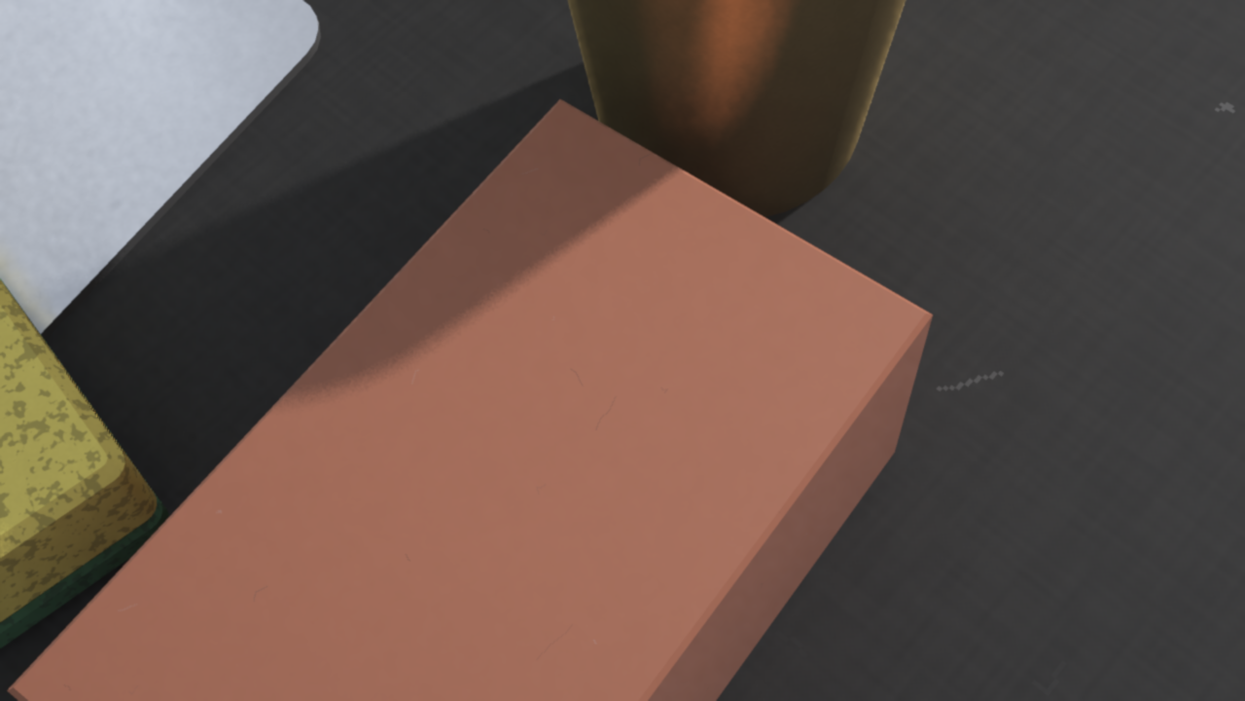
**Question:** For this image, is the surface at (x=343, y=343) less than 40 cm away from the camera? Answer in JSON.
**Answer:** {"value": true}

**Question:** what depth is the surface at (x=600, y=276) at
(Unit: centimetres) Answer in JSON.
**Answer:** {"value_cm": 22.0}

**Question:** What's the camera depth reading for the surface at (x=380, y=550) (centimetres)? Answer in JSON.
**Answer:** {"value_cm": 20.1}

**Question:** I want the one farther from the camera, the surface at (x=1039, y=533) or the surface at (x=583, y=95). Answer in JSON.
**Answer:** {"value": "surface at (x=583, y=95)"}

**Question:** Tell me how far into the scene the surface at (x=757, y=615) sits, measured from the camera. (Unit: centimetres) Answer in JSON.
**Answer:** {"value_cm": 22.7}

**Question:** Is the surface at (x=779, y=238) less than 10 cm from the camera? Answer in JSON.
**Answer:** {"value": false}

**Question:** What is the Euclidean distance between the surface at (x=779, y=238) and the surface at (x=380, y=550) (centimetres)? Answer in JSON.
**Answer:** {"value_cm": 7.3}

